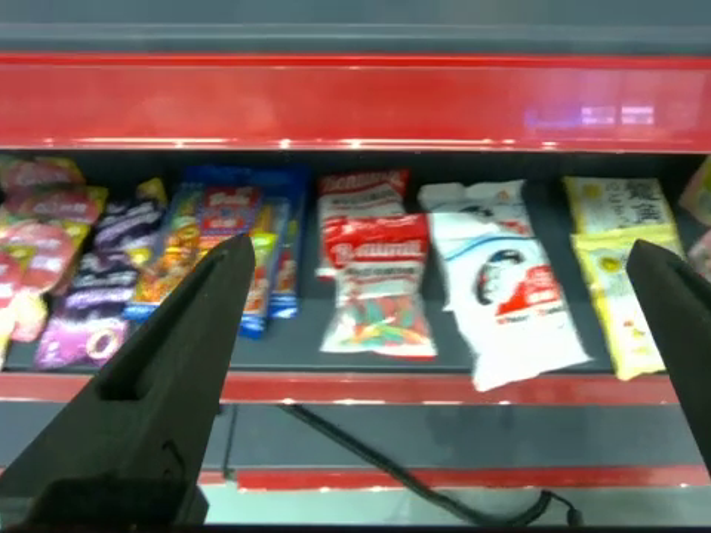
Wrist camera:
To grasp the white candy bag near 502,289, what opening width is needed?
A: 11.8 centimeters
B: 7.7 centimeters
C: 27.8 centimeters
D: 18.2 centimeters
A: 11.8 centimeters
